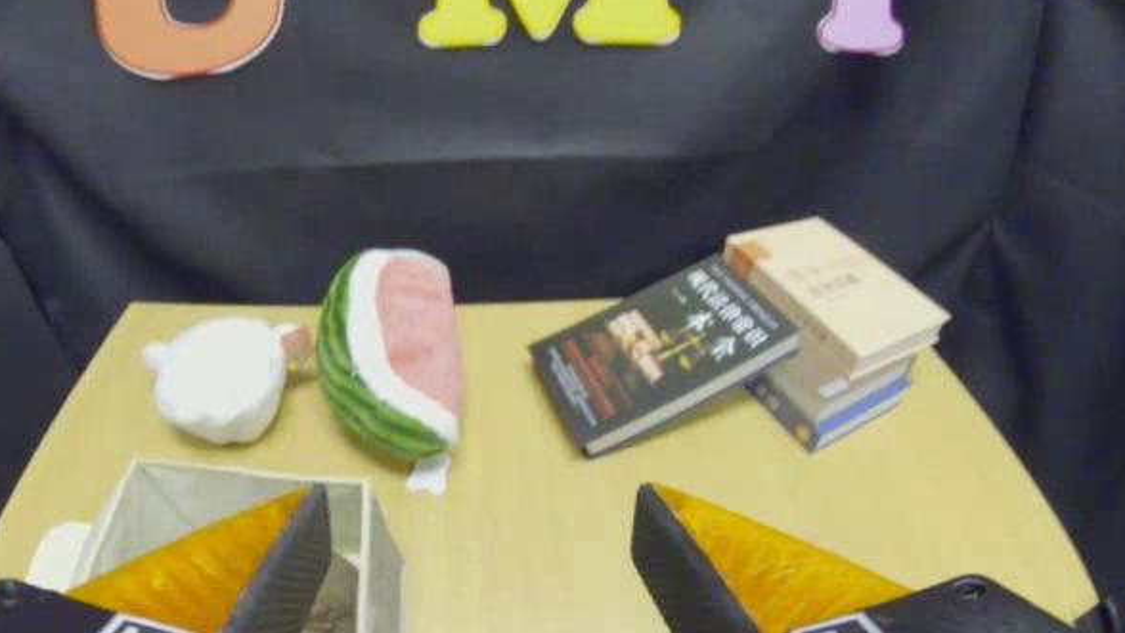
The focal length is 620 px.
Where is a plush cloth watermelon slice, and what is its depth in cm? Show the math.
Position in the image: (393, 366)
Edges: (316, 355), (460, 355)
Apparent size = 460 - 316 = 144 px
Physical size ≈ 14.3 cm
Distance from the camera = focal length * physical size / apparent size = 620 * 14.3 / 144 = 61.6 cm
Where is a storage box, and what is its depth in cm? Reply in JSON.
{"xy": [171, 500], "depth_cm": 39.8}
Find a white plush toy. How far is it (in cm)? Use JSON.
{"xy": [222, 366], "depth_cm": 57.5}
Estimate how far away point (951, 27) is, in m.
0.76
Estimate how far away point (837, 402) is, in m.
0.54
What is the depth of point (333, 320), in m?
0.60
